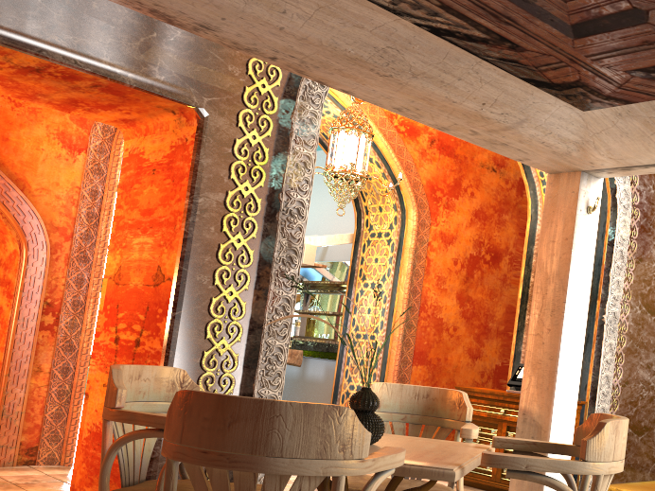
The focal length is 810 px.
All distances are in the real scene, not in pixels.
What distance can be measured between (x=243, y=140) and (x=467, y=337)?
250 inches

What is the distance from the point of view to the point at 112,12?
5.22 m

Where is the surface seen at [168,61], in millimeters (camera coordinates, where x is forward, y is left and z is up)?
(5393, 920, 1088)

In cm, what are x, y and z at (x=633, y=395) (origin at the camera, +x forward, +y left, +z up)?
(821, -328, -162)

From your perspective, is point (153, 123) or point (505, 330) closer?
point (153, 123)

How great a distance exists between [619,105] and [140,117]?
138 inches

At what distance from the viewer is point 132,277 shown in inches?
233

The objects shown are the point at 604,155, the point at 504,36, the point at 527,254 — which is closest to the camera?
the point at 504,36

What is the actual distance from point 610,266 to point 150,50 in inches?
191

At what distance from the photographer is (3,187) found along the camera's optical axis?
26.2 feet

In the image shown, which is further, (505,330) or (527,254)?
(505,330)

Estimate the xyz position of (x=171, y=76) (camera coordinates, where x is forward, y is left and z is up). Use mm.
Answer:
(5403, 901, 1008)

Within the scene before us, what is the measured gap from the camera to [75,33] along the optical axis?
5.11 meters

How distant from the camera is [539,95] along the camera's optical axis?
3.57m

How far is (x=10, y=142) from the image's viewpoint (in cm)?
809

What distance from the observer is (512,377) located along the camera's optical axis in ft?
27.3

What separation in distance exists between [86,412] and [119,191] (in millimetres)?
1547

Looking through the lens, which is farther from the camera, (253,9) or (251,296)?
(251,296)

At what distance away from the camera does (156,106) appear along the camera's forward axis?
5613 millimetres

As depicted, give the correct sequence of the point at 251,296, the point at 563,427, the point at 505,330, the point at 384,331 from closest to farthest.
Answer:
the point at 563,427
the point at 251,296
the point at 384,331
the point at 505,330

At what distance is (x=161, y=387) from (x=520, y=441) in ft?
5.53

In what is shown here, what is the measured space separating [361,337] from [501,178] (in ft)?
9.96

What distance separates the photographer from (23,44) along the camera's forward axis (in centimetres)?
496
